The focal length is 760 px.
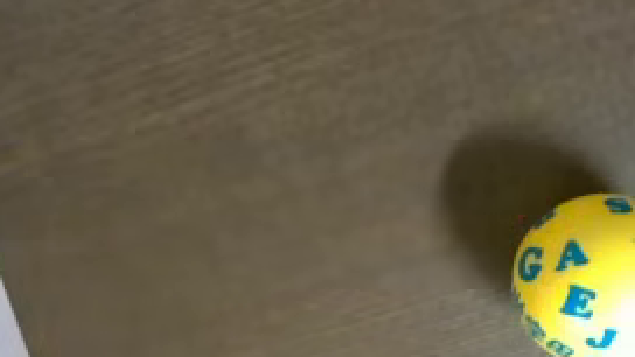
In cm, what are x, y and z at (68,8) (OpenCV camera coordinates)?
(-10.6, -7.2, 33.8)

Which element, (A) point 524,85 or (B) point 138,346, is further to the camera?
(B) point 138,346

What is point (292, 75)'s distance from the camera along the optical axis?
32.8cm

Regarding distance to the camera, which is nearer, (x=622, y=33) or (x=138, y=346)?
(x=622, y=33)

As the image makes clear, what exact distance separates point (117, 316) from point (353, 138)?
13.3 cm

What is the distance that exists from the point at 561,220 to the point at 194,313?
0.164m

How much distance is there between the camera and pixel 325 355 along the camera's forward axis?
331mm

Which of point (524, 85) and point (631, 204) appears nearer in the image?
point (631, 204)

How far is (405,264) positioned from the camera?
32.6 cm

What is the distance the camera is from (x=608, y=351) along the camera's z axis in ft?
0.852

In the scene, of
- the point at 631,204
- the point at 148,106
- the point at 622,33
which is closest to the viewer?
the point at 631,204

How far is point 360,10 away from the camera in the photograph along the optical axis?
1.061ft

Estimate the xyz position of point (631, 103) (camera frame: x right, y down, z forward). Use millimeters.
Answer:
(130, -31, 312)

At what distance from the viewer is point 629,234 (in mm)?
258

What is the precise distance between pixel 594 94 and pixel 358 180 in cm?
10.4

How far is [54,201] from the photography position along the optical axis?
343 millimetres

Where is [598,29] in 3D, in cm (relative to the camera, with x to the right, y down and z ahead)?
(11.6, -6.1, 31.2)

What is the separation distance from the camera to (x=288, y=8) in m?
0.327

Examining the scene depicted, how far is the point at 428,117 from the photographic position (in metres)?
0.322

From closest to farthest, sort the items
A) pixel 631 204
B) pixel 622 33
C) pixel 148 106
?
pixel 631 204 < pixel 622 33 < pixel 148 106

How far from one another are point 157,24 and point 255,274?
11.5 centimetres

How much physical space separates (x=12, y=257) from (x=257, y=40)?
148 mm

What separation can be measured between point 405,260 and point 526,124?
0.251ft
